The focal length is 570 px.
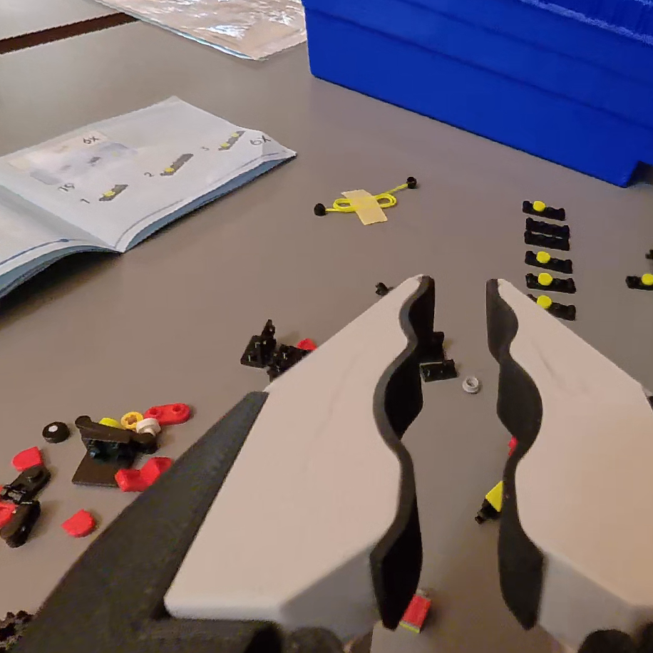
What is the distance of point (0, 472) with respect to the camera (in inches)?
9.25

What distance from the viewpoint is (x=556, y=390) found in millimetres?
90

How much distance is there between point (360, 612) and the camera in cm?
6.9

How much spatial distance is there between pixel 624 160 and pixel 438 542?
31.1 centimetres

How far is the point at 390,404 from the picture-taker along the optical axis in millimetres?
97

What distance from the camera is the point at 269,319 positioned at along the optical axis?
11.40 inches

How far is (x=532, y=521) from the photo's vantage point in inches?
2.71

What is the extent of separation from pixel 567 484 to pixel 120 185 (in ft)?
1.068

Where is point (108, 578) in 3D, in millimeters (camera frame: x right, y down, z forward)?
(-24, 29, 74)

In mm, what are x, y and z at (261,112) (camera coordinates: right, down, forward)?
(-39, -151, 431)

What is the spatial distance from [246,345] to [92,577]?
20.4 centimetres

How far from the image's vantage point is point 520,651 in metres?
0.180

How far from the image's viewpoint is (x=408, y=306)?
11.9 cm

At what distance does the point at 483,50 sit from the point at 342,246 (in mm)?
182

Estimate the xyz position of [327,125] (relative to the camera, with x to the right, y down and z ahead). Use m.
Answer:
(0.006, -0.145, 0.426)

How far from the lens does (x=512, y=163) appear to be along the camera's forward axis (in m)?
0.403
